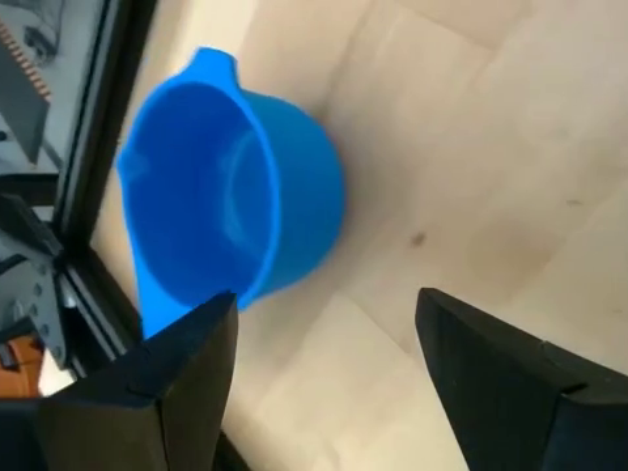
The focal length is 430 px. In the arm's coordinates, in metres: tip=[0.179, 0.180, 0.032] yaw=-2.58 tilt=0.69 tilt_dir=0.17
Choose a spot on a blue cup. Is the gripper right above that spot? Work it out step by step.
Blue cup: at (230, 196)
Where the gripper would land: (403, 283)
Gap right in the picture ≈ -0.074 m
Gap up in the picture ≈ 0.030 m
Picture right, in the arm's axes = (cos(yaw), sin(yaw)) = (cos(-2.58), sin(-2.58)) = (-0.846, -0.533)
Picture up, in the arm's axes = (-sin(yaw), cos(yaw)) = (0.533, -0.846)
Move = gap right · picture right + gap up · picture up = -0.074 · (-0.846, -0.533) + 0.030 · (0.533, -0.846) = (0.079, 0.014) m
New position = tip + move = (0.179, 0.180) + (0.079, 0.014) = (0.258, 0.194) m
Distance to move = √(0.079² + 0.014²) = 0.080 m
Lined up (within 0.02 m)? 0.080 ≥ 0.02, so no
